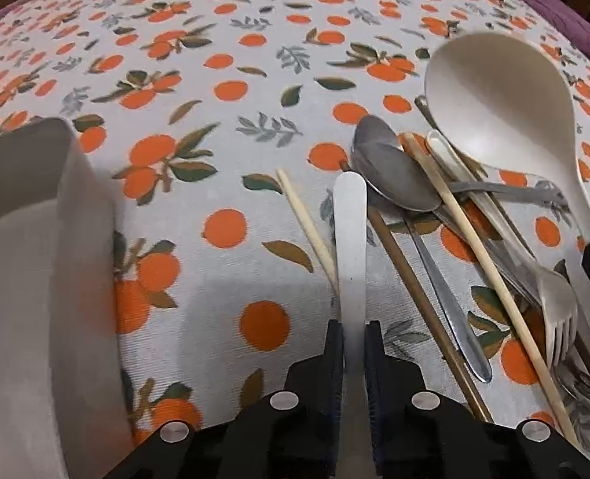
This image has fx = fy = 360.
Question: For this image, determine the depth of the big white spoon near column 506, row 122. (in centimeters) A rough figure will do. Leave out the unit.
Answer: 11

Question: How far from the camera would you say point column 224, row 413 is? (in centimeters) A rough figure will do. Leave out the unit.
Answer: 12

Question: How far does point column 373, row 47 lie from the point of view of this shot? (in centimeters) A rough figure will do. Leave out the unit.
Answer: 25

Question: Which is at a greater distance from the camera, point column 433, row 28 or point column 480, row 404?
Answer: point column 433, row 28

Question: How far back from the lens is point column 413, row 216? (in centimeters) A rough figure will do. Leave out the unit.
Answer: 17

